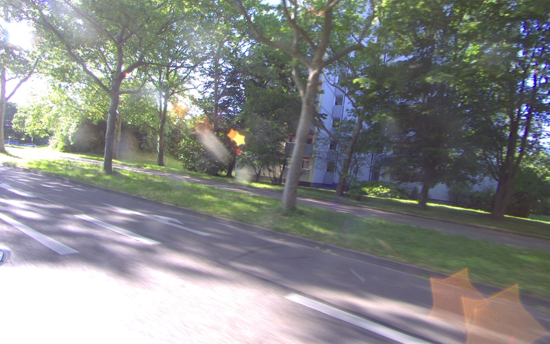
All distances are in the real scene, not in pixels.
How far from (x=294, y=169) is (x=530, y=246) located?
790 centimetres

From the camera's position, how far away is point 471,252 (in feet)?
23.3

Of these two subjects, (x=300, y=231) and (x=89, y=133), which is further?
(x=89, y=133)

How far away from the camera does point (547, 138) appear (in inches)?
720

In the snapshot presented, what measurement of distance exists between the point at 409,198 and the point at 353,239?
2379cm

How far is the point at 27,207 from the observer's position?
723 centimetres

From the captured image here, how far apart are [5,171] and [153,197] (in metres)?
11.3

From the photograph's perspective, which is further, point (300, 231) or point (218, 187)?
point (218, 187)

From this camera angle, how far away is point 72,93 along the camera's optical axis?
32362 millimetres

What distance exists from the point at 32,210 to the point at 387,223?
1023cm

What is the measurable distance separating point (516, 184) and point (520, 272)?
1888 centimetres

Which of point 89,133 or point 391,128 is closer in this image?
point 391,128

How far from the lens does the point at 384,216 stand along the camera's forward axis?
487 inches

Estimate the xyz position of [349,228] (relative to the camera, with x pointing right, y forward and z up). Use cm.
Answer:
(223, 856, -143)

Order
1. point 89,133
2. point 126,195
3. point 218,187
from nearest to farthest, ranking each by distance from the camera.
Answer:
point 126,195
point 218,187
point 89,133

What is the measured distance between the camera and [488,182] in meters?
27.3

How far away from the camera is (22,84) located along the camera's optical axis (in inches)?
1079

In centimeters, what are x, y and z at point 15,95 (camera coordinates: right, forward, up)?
(-2483, 2688, 771)

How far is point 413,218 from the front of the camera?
508 inches

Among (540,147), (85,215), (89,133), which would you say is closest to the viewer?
(85,215)

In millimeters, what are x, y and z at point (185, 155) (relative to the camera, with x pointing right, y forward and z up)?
(-8867, 27648, 2245)

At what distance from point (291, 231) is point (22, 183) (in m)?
11.5

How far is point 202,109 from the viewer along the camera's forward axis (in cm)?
2421
